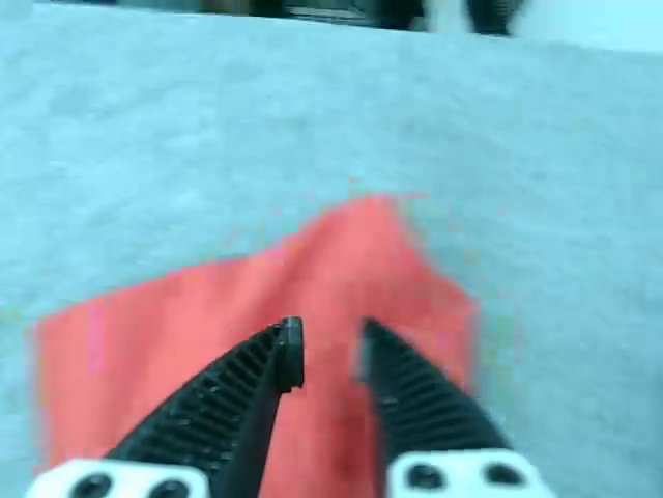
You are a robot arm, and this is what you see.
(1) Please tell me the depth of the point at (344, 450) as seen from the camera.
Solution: About 203 millimeters
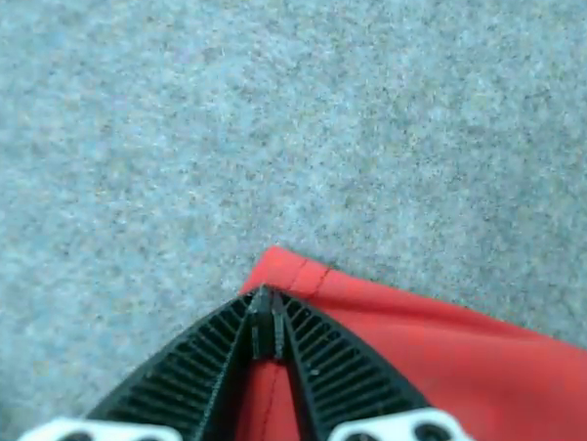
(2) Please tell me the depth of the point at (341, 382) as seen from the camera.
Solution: About 88 millimeters
